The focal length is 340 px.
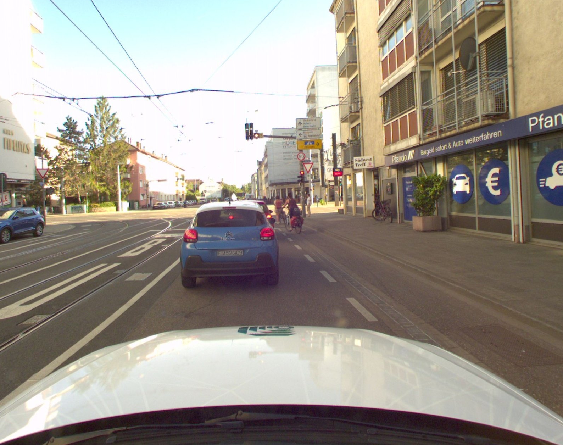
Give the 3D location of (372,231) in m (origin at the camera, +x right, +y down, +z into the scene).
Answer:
(3.26, 0.28, 12.79)

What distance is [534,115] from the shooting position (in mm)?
7386

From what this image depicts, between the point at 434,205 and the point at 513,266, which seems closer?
the point at 513,266

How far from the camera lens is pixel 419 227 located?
11.8 metres

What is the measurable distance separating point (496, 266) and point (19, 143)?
26.5 meters

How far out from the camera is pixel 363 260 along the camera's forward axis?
26.8 ft

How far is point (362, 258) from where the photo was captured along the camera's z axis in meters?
8.54

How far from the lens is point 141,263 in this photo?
8.17m

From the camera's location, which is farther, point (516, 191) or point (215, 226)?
point (516, 191)

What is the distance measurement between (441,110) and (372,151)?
632 cm

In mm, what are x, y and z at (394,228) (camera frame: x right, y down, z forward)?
(4150, 186, 13179)

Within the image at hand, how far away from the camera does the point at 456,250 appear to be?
799 centimetres

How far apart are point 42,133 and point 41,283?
2462 cm

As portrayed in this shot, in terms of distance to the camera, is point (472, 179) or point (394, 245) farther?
point (472, 179)

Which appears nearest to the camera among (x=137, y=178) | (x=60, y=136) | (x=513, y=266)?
(x=513, y=266)

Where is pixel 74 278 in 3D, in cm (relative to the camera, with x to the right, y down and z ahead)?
(-417, 110, 676)

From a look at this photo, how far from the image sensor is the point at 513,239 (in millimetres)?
8819

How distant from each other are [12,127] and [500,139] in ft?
85.3

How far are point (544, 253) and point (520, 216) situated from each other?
161 cm

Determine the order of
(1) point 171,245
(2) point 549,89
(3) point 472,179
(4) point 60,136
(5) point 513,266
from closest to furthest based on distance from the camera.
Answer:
(5) point 513,266 < (2) point 549,89 < (3) point 472,179 < (1) point 171,245 < (4) point 60,136

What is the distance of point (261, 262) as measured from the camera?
224 inches

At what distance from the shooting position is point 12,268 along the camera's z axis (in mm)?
8099

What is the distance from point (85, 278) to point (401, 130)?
11.6 meters
